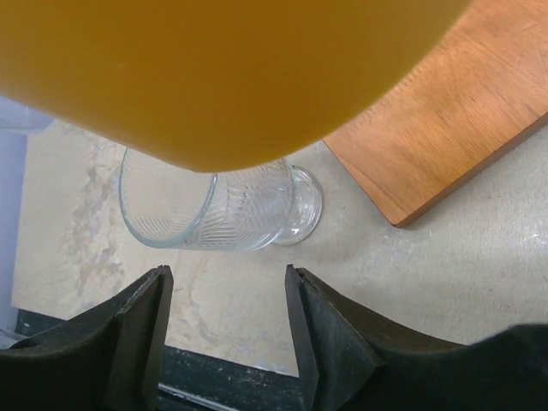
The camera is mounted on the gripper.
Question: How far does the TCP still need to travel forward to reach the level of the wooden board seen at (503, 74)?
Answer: 8.3 centimetres

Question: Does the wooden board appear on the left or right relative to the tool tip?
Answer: Right

